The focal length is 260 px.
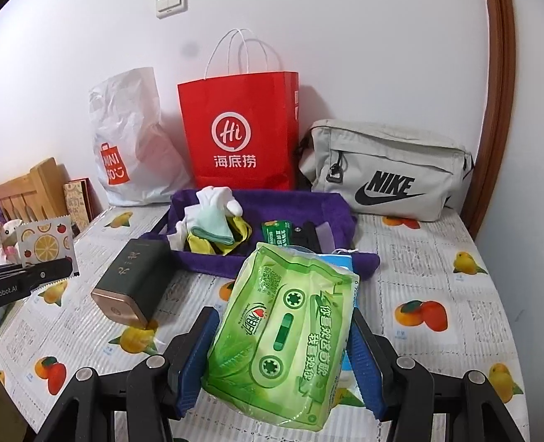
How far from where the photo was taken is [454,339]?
24.8 centimetres

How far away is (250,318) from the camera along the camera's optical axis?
9.5cm

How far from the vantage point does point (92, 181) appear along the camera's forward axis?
793 mm

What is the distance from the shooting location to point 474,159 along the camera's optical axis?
1.666 ft

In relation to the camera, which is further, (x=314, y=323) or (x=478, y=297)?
(x=478, y=297)

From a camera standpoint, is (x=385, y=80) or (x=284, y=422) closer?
(x=284, y=422)

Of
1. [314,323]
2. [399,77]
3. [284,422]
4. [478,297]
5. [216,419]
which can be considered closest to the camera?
[284,422]

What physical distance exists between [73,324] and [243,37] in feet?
2.19

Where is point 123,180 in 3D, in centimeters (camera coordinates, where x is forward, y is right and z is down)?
(51.2, -33.8, -10.0)

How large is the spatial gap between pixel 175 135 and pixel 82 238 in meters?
0.37

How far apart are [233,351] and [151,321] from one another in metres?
0.29

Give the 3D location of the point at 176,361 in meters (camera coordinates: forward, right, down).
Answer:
(0.070, -0.032, 0.045)

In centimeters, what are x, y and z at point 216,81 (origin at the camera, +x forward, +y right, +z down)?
(44.4, -10.9, -27.8)

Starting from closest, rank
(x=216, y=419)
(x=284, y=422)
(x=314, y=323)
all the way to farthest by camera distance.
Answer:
(x=284, y=422) < (x=314, y=323) < (x=216, y=419)

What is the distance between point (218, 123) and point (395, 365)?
0.51 metres

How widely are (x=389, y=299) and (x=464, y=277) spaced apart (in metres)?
0.16

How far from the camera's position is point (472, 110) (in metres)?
0.45

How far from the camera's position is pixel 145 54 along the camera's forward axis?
52.9cm

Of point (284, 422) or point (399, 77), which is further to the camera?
point (399, 77)

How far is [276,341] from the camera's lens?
0.09 metres

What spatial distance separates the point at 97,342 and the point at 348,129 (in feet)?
1.82

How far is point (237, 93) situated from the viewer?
0.45 metres

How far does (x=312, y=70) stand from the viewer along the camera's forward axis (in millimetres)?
507
